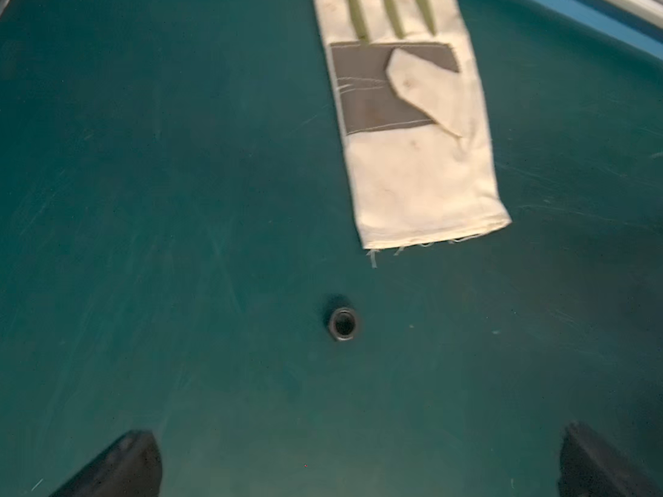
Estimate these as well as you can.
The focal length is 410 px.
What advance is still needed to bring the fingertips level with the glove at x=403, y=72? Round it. About 28cm, forward only.
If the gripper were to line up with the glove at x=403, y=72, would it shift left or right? Right.
